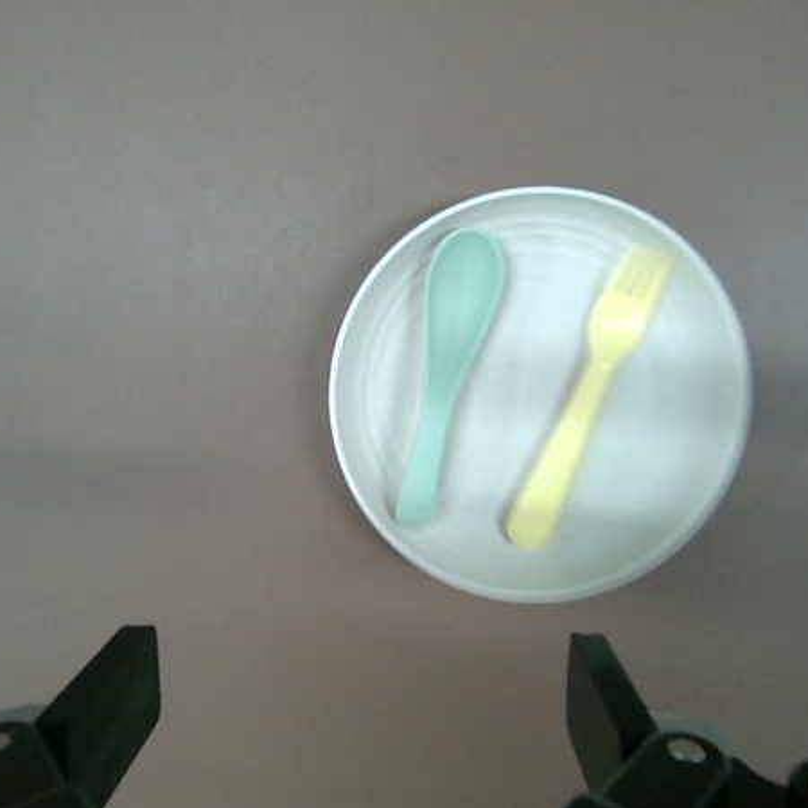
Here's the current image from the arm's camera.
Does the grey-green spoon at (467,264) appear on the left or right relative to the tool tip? right
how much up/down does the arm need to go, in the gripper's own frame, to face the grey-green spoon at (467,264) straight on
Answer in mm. up by 116 millimetres
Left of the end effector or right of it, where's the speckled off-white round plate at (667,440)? right
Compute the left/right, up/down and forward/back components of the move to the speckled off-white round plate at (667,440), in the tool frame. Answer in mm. right by 142 millimetres, then up by 29 millimetres, then forward by 194 millimetres
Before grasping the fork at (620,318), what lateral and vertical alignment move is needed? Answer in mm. right by 115 millimetres, then up by 90 millimetres
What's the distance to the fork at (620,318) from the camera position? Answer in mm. around 343 millimetres
